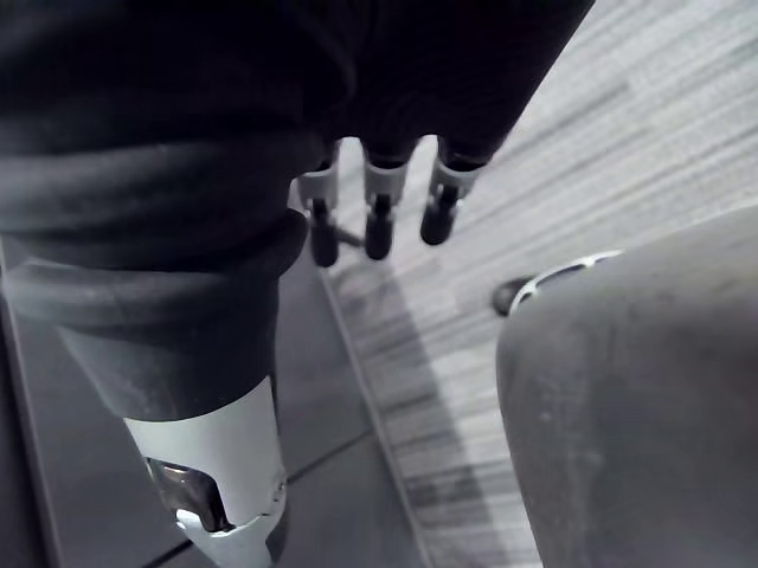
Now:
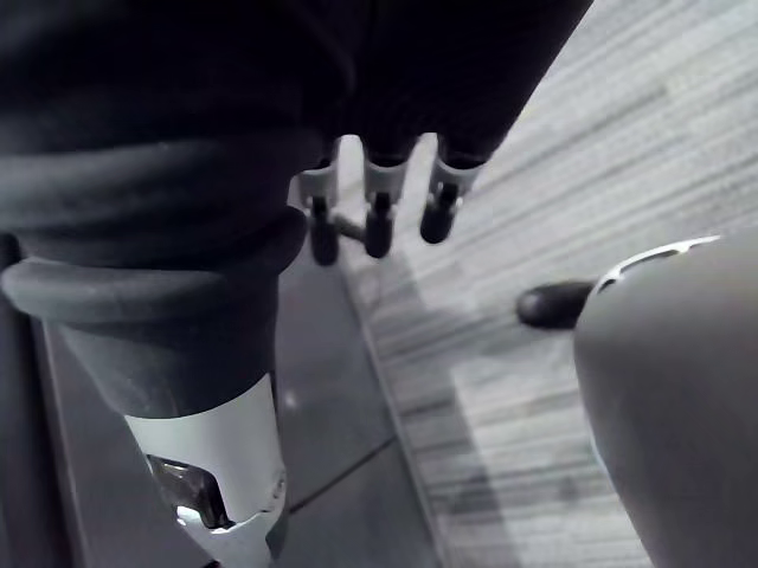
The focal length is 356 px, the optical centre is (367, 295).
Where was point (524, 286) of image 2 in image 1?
[499, 280]
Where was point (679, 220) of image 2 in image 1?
[643, 212]
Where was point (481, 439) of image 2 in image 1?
[463, 430]
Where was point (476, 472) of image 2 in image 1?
[459, 463]
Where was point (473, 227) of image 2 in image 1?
hidden
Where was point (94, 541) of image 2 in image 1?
[67, 533]
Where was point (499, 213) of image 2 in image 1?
[473, 210]
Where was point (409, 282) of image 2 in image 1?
[390, 279]
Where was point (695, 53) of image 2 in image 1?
[655, 49]
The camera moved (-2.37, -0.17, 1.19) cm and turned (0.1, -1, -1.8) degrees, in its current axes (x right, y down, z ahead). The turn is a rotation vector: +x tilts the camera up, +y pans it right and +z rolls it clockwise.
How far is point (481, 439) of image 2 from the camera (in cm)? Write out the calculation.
Match in image 1: (463, 430)
Lens distortion: small
Without the rotation = (463, 430) rotated by (-0.1, 1, 1.8) degrees = (465, 434)
Disparity in x = 465 - 481 = -16 px
Pixels from centre = 465 - 367 = 98 px
Depth = (focal length * move right - pixels from centre * move ahead) / disparity = (356 * (-2.37) - 98 * 1.19) / (-16) = (-843.72 - 116.62) / (-16) = -960.34 / (-16) = 60.0 cm
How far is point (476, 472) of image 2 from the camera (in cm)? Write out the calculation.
Match in image 1: (459, 463)
Lens distortion: small
Without the rotation = (459, 463) rotated by (-0.1, 1, 1.8) degrees = (460, 467)
Disparity in x = 460 - 476 = -16 px
Pixels from centre = 460 - 367 = 93 px
Depth = (focal length * move right - pixels from centre * move ahead) / disparity = (356 * (-2.37) - 93 * 1.19) / (-16) = (-843.72 - 110.67) / (-16) = -954.39 / (-16) = 59.6 cm
